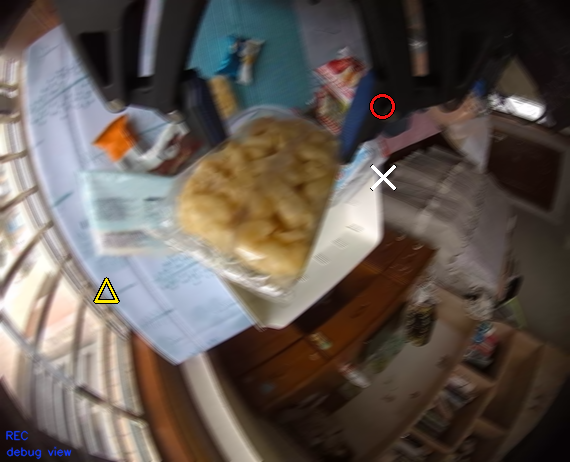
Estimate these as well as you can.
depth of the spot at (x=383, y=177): 161 cm.
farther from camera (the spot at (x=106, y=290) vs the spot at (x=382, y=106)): The spot at (x=106, y=290).
